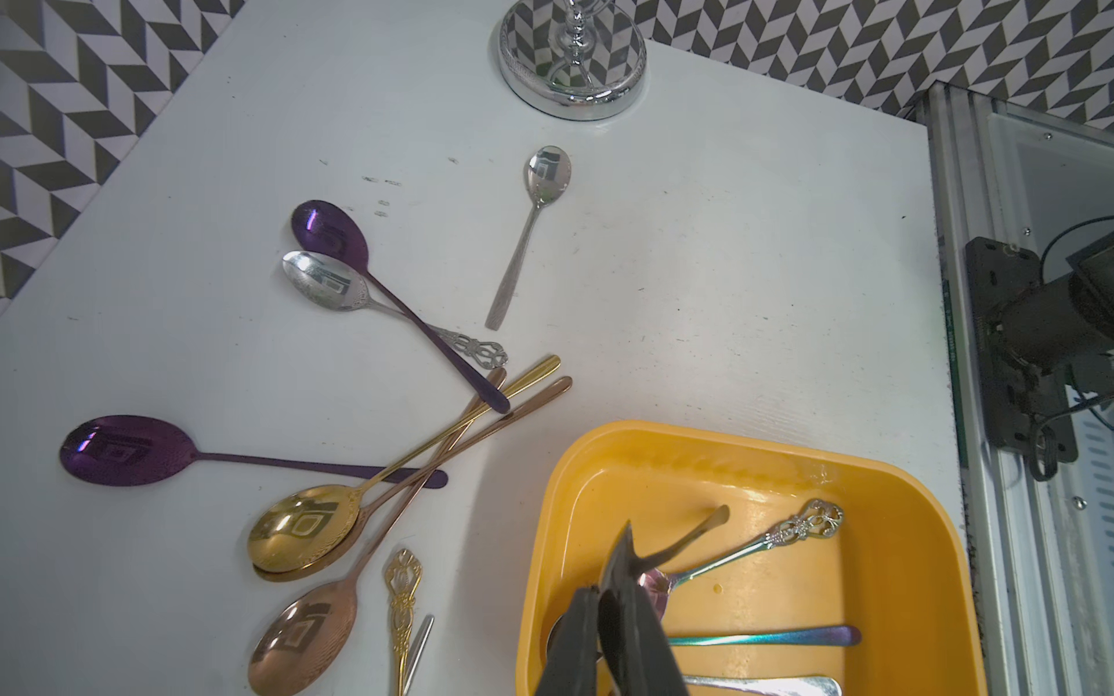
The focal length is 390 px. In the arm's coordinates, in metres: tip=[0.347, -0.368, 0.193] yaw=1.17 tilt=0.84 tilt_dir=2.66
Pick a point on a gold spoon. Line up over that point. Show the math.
Gold spoon: pixel (307, 523)
Where the gripper would land: (586, 591)
Gap right in the image: about -0.152 m
Gap up in the image: about 0.017 m
Image right, in the arm's axes = (cos(yaw), sin(yaw)) = (cos(1.17), sin(1.17)) = (0.390, 0.921)
Image up, in the arm's axes = (-sin(yaw), cos(yaw)) = (-0.921, 0.390)
Move = gap right * image right + gap up * image up = -0.152 * (0.390, 0.921) + 0.017 * (-0.921, 0.390) = (-0.075, -0.133) m
New position = tip + move = (0.347, -0.368) + (-0.075, -0.133) = (0.272, -0.501) m
Length of the move = sqrt((-0.075)^2 + (-0.133)^2) = 0.153 m
Lined up before the move (within 0.02 m)? 0.153 >= 0.02, so no
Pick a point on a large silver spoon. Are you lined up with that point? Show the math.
Large silver spoon: pixel (322, 276)
Where the gripper would land: (586, 591)
Gap right in the image: about -0.178 m
Gap up in the image: about 0.173 m
Image right, in the arm's axes = (cos(yaw), sin(yaw)) = (cos(1.17), sin(1.17)) = (0.390, 0.921)
Image up, in the arm's axes = (-sin(yaw), cos(yaw)) = (-0.921, 0.390)
Move = gap right * image right + gap up * image up = -0.178 * (0.390, 0.921) + 0.173 * (-0.921, 0.390) = (-0.229, -0.096) m
New position = tip + move = (0.347, -0.368) + (-0.229, -0.096) = (0.118, -0.464) m
Length of the move = sqrt((-0.229)^2 + (-0.096)^2) = 0.248 m
Lined up (within 0.02 m)? 0.248 >= 0.02, so no
